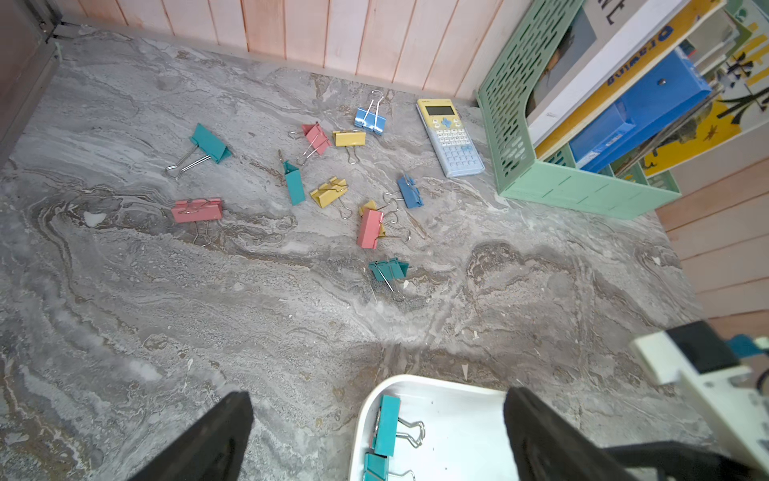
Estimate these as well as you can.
(1) If a line-scan sensor read this frame column by column starting from the left edge, which would it capture first, the teal binder clip at (292, 172) or the calculator at (460, 161)?
1) the calculator
2) the teal binder clip
Solution: 2
(2) From the camera's view, which side of the teal binder clip at (292, 172) faces away from the calculator at (460, 161), left or right, so a sideways reach there won't hit the calculator at (460, 161)?
1) left
2) right
Solution: 1
